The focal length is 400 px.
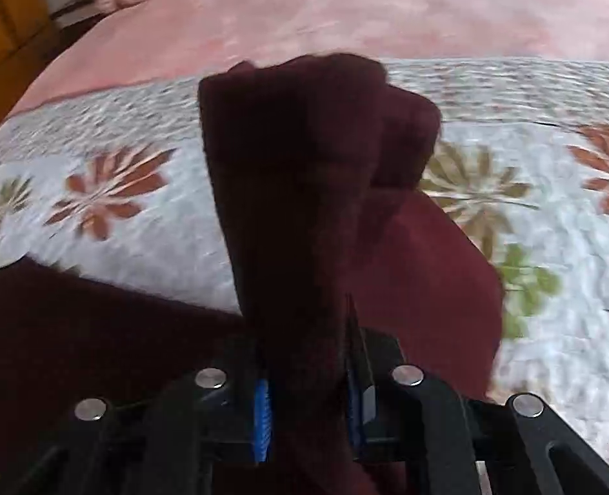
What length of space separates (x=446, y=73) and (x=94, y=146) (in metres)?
0.491

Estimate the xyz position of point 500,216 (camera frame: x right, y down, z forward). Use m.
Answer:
(0.170, -0.023, 0.312)

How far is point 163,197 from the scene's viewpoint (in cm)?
39.7

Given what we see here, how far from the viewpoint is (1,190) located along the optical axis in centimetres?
48.0

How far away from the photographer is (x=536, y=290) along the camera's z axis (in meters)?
0.266

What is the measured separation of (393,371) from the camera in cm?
8.2

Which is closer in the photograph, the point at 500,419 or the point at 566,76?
the point at 500,419

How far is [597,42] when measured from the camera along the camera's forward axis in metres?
0.466

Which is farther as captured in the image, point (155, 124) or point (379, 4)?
point (379, 4)

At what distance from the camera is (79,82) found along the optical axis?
26.48 inches

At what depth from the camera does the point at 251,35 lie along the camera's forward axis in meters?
0.630

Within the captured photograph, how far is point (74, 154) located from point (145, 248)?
9.98 inches

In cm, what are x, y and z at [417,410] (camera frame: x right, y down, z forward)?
(2.2, 3.2, 7.1)

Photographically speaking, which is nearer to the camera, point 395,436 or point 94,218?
point 395,436

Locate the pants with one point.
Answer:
(307, 180)

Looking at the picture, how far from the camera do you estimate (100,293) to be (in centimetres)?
32.2

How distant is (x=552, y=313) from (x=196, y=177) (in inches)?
14.16

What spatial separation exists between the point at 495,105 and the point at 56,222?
535mm
